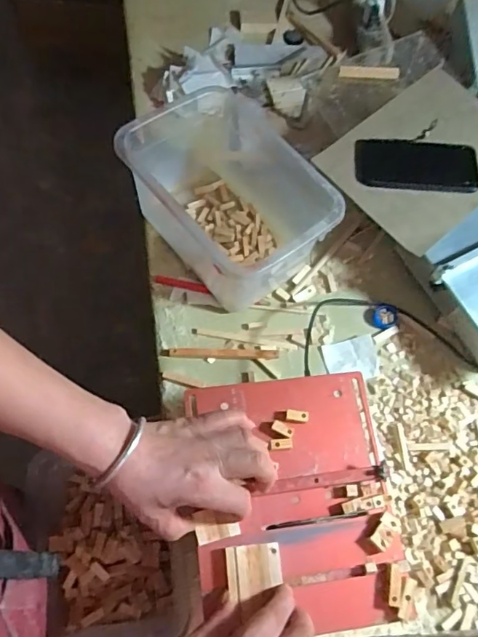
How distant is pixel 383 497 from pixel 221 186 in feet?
1.63

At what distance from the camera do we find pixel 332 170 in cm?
68.4

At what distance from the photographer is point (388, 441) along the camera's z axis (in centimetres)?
63.4

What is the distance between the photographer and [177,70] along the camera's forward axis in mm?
793

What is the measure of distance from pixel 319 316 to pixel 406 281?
14.2 cm

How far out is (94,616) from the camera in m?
0.60

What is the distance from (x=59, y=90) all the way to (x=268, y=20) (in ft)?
3.12

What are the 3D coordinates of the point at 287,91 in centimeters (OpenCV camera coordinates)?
(7.9, -36.8, 81.6)

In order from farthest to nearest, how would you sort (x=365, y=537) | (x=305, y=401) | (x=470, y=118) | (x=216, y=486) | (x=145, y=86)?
(x=145, y=86)
(x=470, y=118)
(x=305, y=401)
(x=365, y=537)
(x=216, y=486)

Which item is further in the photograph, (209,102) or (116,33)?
(116,33)

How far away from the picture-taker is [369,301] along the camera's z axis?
70.8 centimetres

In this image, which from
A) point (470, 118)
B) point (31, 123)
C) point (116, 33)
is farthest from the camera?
point (31, 123)

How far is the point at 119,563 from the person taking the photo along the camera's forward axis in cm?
61.5

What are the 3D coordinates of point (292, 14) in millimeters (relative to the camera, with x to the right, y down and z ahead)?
(94, -533, 886)

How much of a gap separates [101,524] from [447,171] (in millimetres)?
652

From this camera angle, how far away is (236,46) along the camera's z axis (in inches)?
33.74

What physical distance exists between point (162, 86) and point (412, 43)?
389 millimetres

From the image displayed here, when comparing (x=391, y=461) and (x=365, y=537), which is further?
(x=391, y=461)

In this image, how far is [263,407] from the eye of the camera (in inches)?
20.56

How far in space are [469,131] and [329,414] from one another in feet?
1.53

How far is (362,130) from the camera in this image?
27.39 inches

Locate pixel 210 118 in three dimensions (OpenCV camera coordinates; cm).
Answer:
(-4.4, -31.3, 78.9)

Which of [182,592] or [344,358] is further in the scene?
[344,358]
